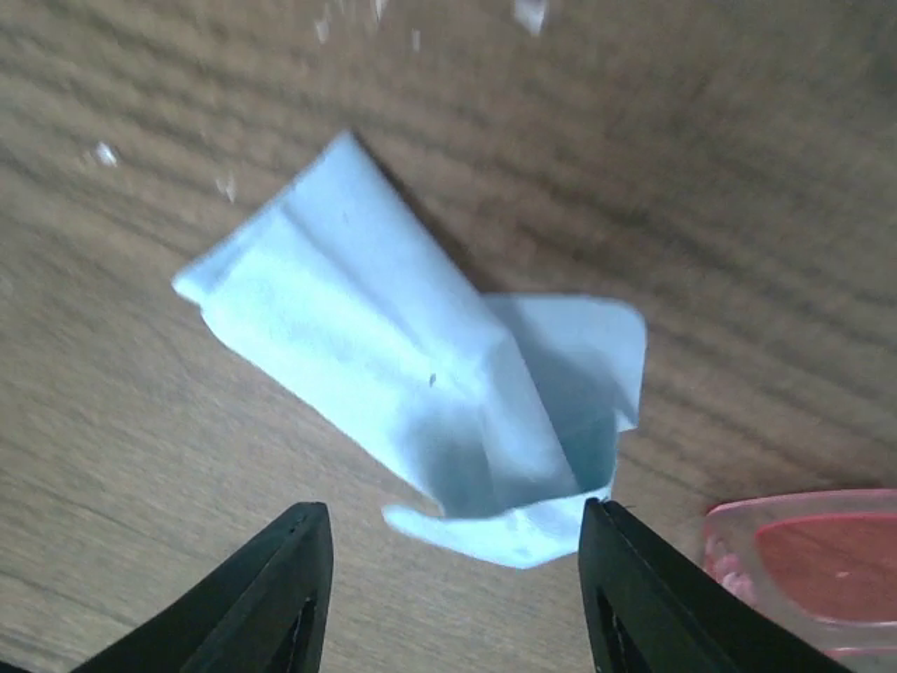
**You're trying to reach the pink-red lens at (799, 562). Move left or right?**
right

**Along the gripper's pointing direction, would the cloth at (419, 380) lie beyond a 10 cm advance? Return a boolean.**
false

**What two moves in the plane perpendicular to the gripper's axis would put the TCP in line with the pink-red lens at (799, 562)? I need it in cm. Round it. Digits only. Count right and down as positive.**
11, 6

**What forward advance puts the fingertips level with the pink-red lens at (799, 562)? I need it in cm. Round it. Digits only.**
5

